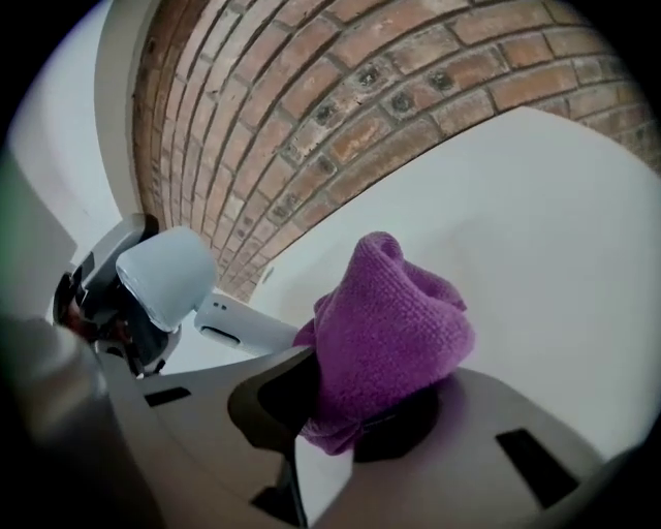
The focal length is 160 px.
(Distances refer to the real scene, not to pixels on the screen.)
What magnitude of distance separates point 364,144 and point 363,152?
0.01 meters

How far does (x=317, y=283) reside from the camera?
0.27m

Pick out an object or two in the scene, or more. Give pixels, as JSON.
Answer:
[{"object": "purple knitted cloth", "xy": [386, 325]}, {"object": "white handle", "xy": [242, 325]}, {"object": "small white fan", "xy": [164, 273]}]

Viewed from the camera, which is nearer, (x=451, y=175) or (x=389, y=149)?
(x=451, y=175)

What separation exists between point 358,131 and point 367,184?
99 millimetres

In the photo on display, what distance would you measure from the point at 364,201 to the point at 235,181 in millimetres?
318

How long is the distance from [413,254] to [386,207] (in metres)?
0.10

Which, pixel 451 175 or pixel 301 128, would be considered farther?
pixel 301 128

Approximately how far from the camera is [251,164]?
286 millimetres

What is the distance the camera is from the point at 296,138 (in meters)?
0.24

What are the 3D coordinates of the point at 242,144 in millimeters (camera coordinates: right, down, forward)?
(-193, -260, 249)

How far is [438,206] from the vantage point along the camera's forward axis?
160 millimetres

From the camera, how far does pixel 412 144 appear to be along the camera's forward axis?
0.21 meters

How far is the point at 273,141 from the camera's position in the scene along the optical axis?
0.24 m

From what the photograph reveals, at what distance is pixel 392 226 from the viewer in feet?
0.66

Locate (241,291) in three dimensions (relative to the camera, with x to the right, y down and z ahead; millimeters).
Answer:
(-627, 161, 955)

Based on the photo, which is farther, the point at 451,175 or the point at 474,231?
the point at 451,175

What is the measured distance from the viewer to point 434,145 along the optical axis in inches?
7.70
